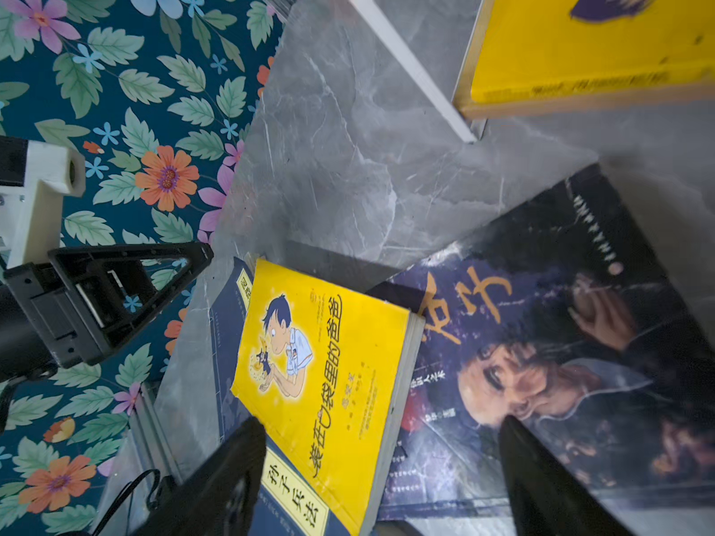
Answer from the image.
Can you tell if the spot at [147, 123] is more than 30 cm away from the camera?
yep

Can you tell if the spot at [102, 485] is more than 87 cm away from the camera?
nope

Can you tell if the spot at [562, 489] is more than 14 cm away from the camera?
nope

